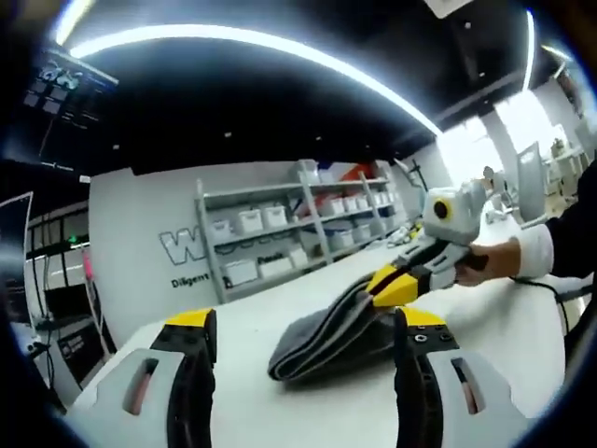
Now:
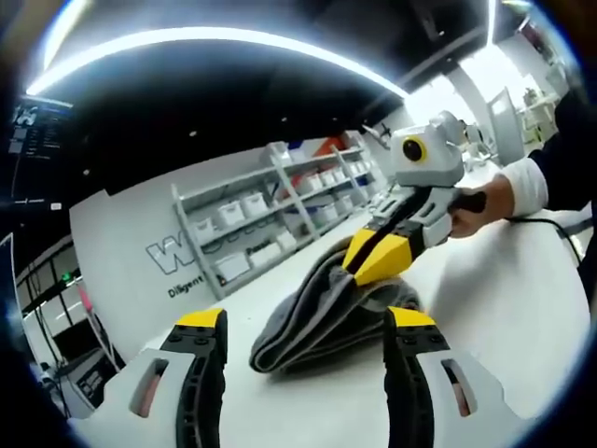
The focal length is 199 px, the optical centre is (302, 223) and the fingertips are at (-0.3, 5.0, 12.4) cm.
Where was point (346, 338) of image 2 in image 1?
[355, 357]
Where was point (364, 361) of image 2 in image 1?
[368, 378]
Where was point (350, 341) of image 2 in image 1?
[358, 359]
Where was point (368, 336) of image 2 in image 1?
[374, 356]
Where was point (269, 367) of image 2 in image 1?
[288, 375]
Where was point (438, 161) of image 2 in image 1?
[459, 224]
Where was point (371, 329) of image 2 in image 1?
[377, 352]
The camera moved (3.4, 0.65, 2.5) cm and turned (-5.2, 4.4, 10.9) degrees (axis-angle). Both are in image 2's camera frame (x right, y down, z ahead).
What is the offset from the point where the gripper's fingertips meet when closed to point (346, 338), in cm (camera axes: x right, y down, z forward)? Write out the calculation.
Same point in image 1: (355, 357)
Lens distortion: too large to triangulate
Estimated depth ≈ 17.4 cm
Right of the camera ≈ 4.5 cm
Down from the camera ≈ 11.6 cm
From the fingertips = (right, down, depth) - fingertips = (4.5, 11.6, 17.4) - (-0.3, 5.0, 12.4) = (4.8, 6.6, 5.0) cm
Between the fingers? no
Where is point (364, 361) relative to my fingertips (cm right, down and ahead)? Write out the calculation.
Same point in image 1: (368, 378)
Lens distortion: too large to triangulate
Estimated depth ≈ 15.1 cm
Right of the camera ≈ 6.0 cm
Down from the camera ≈ 13.3 cm
From the fingertips = (right, down, depth) - fingertips = (6.0, 13.3, 15.1) - (-0.3, 5.0, 12.4) = (6.3, 8.3, 2.7) cm
Between the fingers? no
